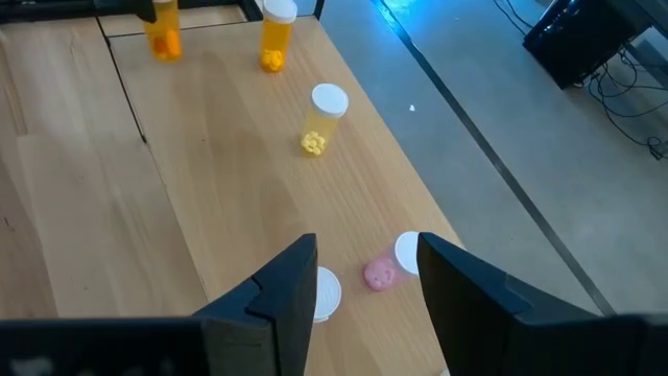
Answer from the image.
**Question:** Assuming the lens faces north, is the yellow bottle seen at 279,20 west or east of the pink bottle seen at 402,265?
**Answer:** west

**Question:** From the camera's perspective, if the gripper moves sideways to knock the yellow bottle seen at 279,20 aside, is the gripper side farthest from the yellow bottle seen at 279,20 its right or left?
**Answer:** right

**Question:** Scanning the photo from top to bottom, which of the yellow bottle seen at 279,20 or the white cap seen at 328,95 would you reach first?
**Answer:** the yellow bottle

